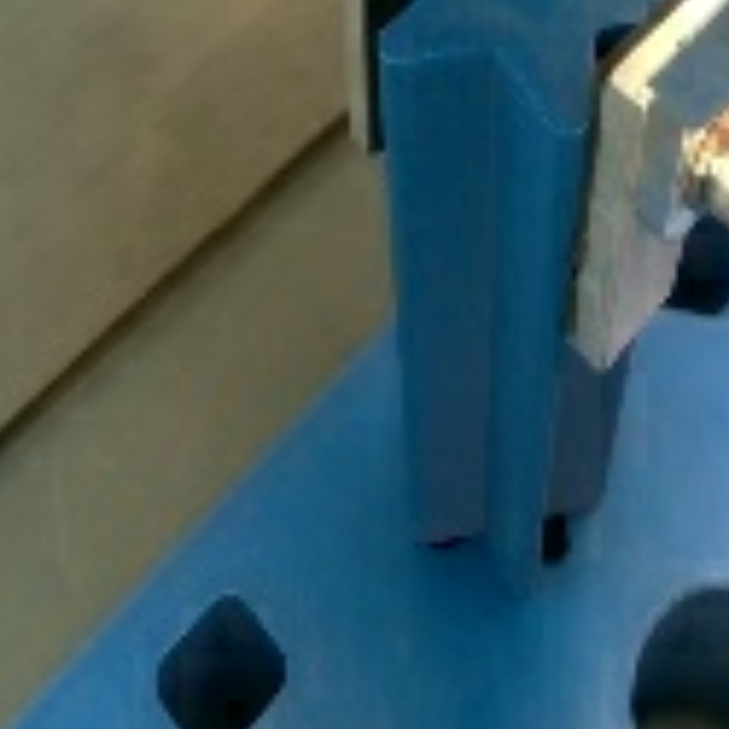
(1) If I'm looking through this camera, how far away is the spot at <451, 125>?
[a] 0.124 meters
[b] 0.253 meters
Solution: [a] 0.124 meters
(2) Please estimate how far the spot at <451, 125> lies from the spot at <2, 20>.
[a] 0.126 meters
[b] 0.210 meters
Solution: [b] 0.210 meters
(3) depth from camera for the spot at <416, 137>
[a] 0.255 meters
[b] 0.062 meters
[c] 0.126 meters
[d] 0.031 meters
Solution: [c] 0.126 meters
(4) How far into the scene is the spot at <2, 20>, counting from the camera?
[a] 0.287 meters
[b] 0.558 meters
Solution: [a] 0.287 meters
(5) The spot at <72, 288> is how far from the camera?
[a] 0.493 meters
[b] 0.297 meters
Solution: [b] 0.297 meters
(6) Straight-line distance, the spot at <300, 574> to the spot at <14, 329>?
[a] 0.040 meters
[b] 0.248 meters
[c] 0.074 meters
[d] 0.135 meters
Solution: [d] 0.135 meters
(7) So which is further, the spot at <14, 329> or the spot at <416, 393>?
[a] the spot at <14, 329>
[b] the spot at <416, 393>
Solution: [a] the spot at <14, 329>
